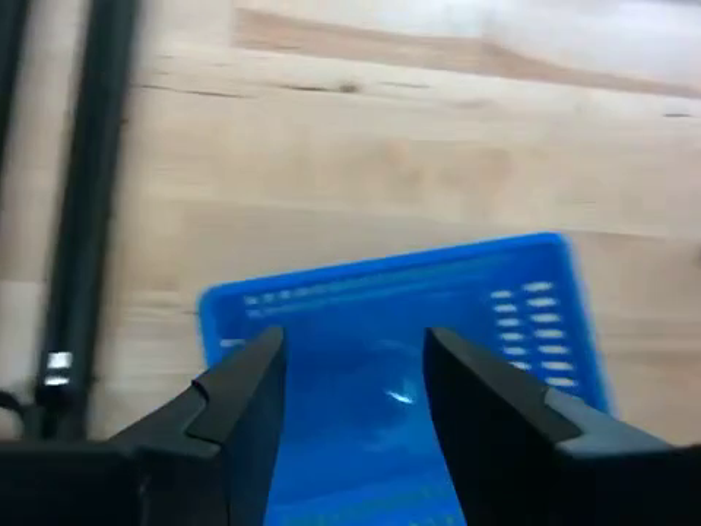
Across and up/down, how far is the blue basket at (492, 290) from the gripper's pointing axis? Right 7.7 centimetres and down 3.7 centimetres.
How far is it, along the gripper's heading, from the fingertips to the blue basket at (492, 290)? ~12.3 centimetres.
